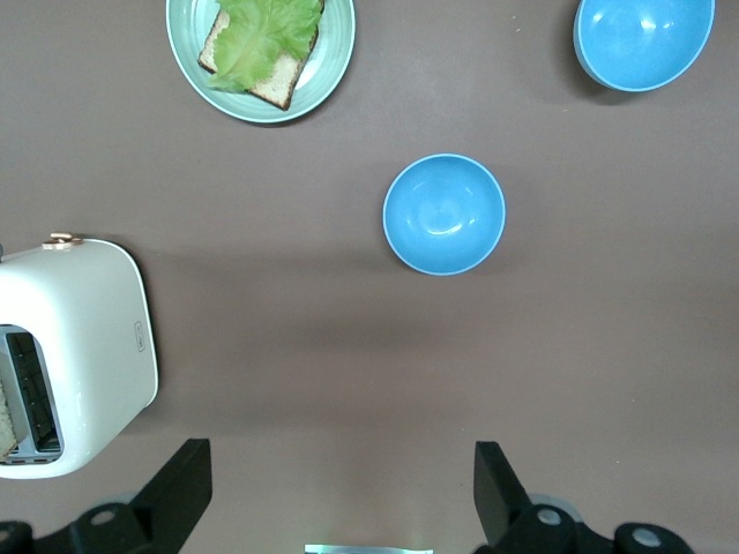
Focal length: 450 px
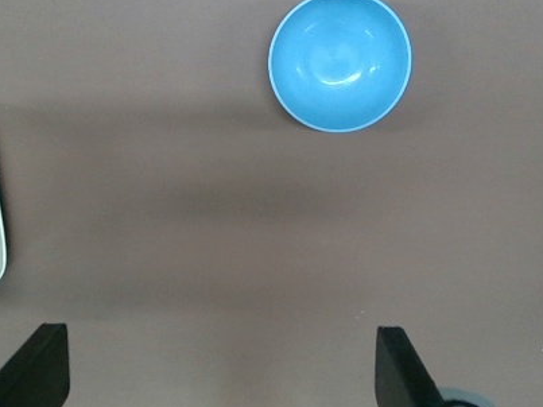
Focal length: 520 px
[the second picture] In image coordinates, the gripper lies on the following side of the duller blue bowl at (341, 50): left.
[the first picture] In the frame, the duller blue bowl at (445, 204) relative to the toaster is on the right.
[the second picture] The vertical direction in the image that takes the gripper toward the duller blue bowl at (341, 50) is up.
